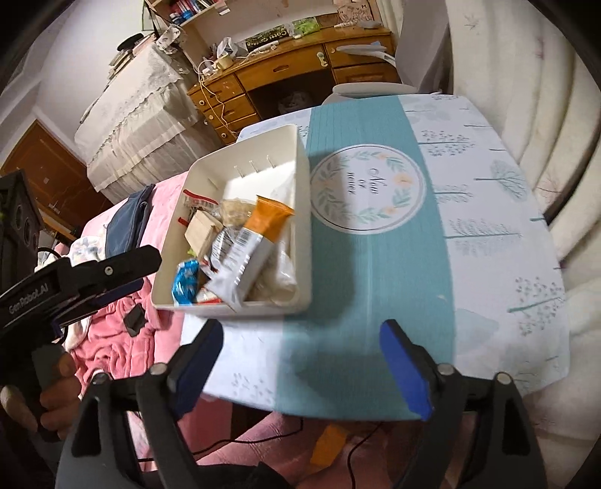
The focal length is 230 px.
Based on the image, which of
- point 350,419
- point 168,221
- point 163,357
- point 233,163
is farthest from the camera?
point 168,221

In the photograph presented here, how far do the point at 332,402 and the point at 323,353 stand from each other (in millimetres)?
66

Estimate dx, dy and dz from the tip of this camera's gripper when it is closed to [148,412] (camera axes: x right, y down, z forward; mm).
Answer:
(-56, 18, -74)

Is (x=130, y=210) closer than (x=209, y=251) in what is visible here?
No

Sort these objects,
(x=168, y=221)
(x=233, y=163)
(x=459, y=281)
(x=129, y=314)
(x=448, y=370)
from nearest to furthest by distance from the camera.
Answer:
1. (x=448, y=370)
2. (x=459, y=281)
3. (x=233, y=163)
4. (x=129, y=314)
5. (x=168, y=221)

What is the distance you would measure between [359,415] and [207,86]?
1.51m

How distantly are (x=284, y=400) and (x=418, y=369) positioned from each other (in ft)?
0.82

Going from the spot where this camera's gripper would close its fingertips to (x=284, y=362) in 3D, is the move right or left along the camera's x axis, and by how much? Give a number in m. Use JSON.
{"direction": "left", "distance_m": 0.024}

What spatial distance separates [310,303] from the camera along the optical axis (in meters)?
0.31

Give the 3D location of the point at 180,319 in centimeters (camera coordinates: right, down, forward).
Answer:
(-32.7, 16.3, 54.6)

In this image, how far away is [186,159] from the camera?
138.2 cm

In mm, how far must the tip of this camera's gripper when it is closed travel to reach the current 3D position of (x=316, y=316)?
177

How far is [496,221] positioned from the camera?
0.845ft

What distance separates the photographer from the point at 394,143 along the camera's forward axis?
1.245 ft

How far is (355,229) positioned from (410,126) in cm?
28.2

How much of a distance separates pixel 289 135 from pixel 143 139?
1.48 m

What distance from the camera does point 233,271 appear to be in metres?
0.24

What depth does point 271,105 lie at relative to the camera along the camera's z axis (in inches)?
51.73

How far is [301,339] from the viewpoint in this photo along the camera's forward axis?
29.4 centimetres

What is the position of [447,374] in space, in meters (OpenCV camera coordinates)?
(0.058, 0.045, 0.069)

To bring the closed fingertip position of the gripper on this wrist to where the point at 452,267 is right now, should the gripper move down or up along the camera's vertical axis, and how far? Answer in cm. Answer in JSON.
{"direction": "up", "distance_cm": 2.6}

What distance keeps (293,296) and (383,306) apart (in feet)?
0.39

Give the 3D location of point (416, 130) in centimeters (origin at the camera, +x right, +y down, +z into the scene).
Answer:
(23.7, -26.3, 37.5)

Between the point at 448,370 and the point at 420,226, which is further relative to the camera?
the point at 420,226

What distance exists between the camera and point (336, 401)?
0.24 metres

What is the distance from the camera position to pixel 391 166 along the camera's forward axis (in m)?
0.36

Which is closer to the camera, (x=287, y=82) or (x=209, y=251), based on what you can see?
(x=209, y=251)
